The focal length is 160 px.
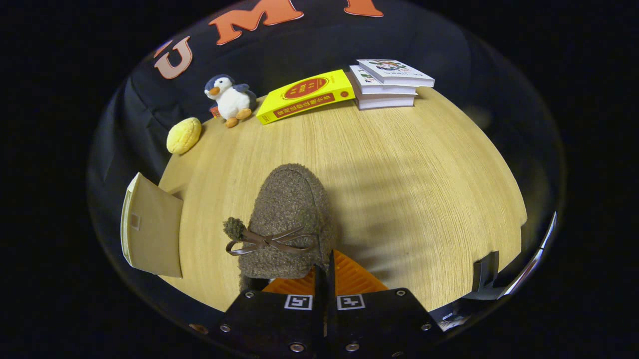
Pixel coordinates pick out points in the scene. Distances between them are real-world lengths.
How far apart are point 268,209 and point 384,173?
19.3 cm

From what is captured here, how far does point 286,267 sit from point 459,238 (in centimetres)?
24.1

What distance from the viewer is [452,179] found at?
0.724ft

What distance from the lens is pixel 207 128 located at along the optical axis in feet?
1.59

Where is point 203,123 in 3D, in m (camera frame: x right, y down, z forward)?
(-0.553, -0.328, 0.539)

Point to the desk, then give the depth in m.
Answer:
(409, 164), 0.253 m

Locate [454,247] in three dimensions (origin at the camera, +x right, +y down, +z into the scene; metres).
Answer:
(0.189, 0.102, 0.168)

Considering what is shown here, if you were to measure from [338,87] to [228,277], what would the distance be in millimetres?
508

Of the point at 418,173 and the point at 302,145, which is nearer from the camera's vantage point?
the point at 418,173

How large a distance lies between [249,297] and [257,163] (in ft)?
1.01

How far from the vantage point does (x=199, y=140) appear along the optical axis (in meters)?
0.46

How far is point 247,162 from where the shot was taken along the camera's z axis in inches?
13.11

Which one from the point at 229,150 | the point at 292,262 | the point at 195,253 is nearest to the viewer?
the point at 292,262

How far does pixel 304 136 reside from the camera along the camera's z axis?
0.33 metres

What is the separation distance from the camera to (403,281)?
0.17 meters

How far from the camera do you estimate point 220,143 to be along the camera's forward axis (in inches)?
15.78

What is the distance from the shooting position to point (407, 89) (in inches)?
10.91

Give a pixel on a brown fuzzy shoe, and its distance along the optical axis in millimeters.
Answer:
(289, 224), 128 millimeters

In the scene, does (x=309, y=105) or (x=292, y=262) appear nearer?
(x=292, y=262)
